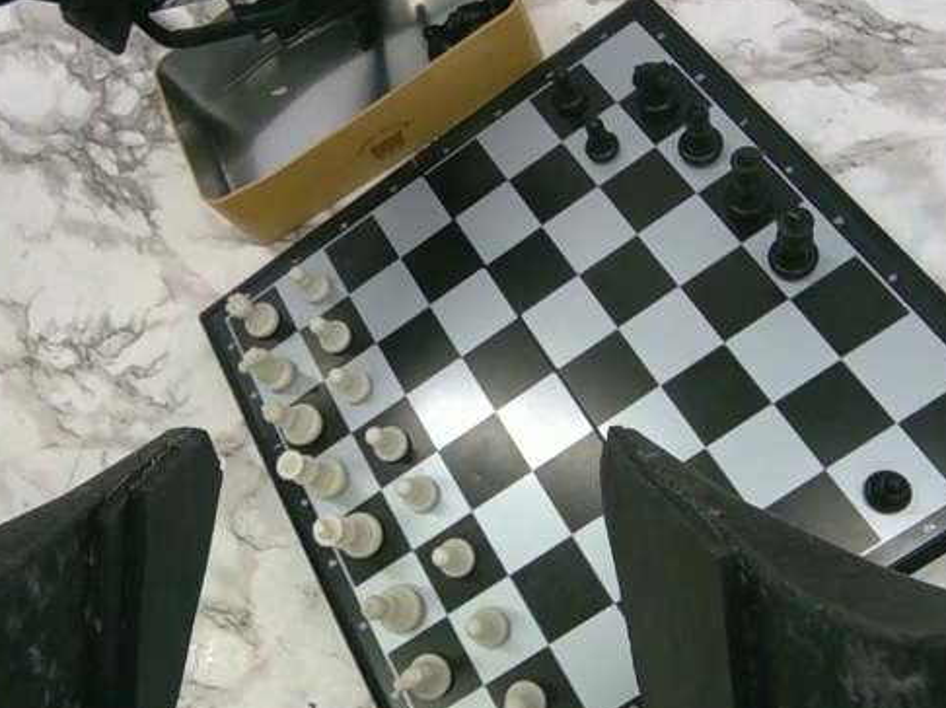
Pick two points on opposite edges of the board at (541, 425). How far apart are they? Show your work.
Real size ≈ 28.1 cm
Edges: (314, 564), (872, 224)
Size in the image = √((872 − 314)² + (564 − 224)²) = 653 px
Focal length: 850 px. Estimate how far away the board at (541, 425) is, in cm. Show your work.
Distance from the camera = focal length × real size / size in the image = 850 × 28.1 / 653 = 36.6 cm
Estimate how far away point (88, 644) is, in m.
0.10
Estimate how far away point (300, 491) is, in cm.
39.9
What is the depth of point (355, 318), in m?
0.42
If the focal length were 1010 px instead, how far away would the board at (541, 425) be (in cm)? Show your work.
Distance from the camera = focal length × real size / size in the image = 1010 × 28.1 / 653 = 43.5 cm
